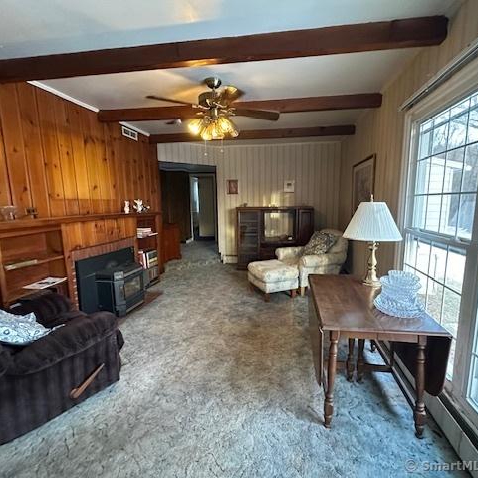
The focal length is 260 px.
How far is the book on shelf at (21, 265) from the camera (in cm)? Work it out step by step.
Edge pixels: (4, 268), (38, 261)
Real span ~ 31.0 cm
Apparent span = sqrt((38 - 4)**2 + (268 - 261)**2) = 35 px
Depth = focal length * real span / apparent span = 260 * 31.0 / 35 = 230.3 cm
